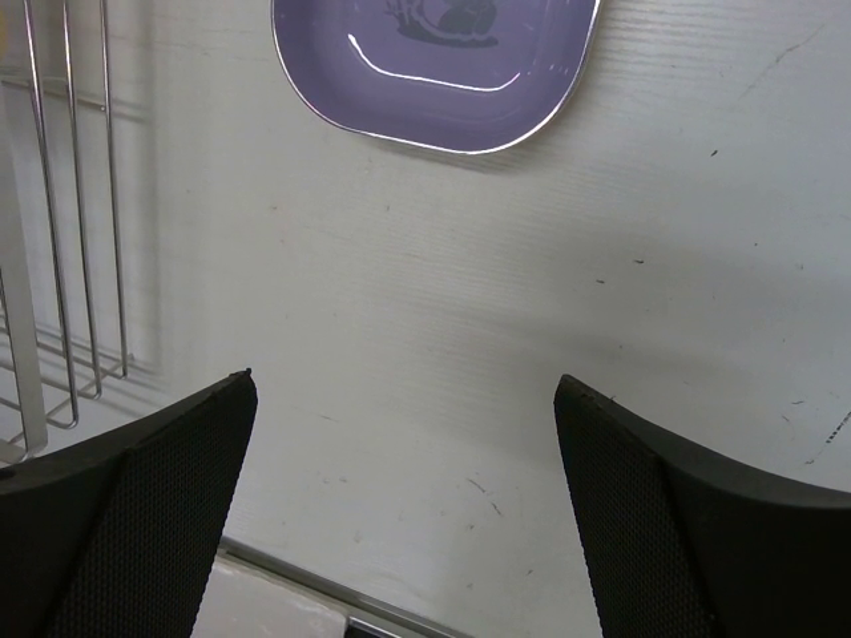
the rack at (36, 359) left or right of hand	left
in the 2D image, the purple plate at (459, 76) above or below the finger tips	above
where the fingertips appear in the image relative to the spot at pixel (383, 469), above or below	above
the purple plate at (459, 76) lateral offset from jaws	right 0.022m
